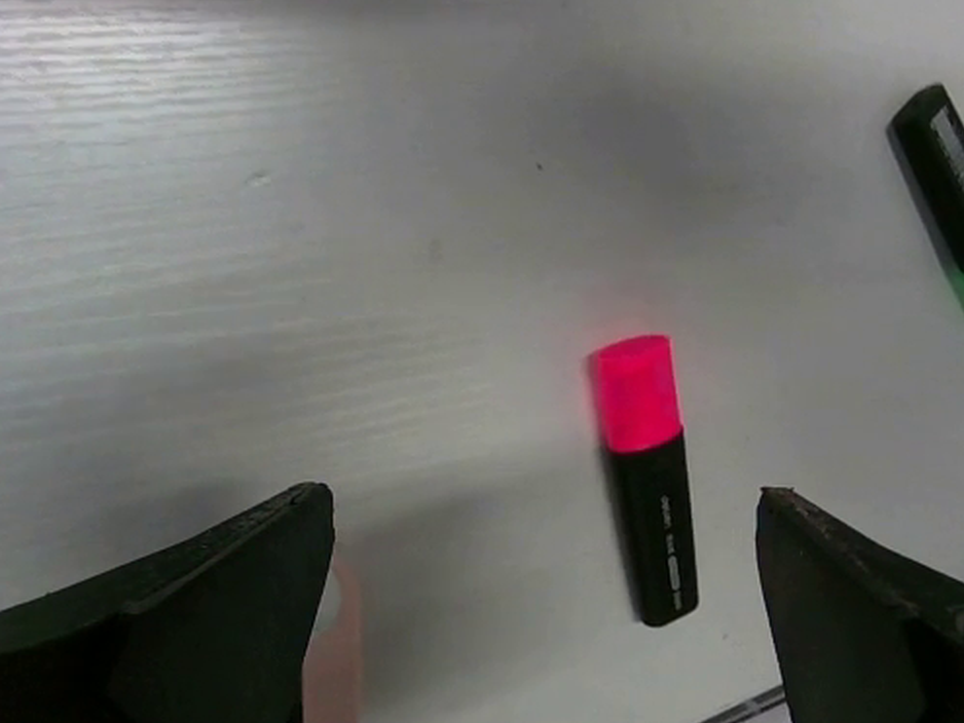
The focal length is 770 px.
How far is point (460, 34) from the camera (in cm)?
20.4
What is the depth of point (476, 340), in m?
0.228
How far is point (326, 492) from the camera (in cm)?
14.7
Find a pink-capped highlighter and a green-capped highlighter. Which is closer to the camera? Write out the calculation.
Pink-capped highlighter: at (635, 394), depth ≈ 24.2 cm
Green-capped highlighter: at (939, 151), depth ≈ 27.9 cm
Depths: 24.2 < 27.9
Closer to the camera: pink-capped highlighter
